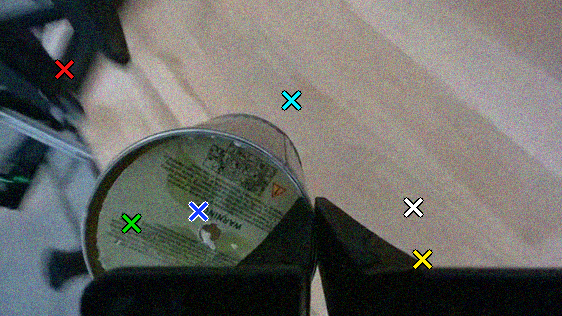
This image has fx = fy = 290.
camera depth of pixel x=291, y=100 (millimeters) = 310
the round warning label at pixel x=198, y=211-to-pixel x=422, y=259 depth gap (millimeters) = 148
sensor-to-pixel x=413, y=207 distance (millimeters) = 252
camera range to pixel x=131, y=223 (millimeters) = 97
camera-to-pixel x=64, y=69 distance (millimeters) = 520
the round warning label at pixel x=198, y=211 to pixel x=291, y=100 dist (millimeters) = 229
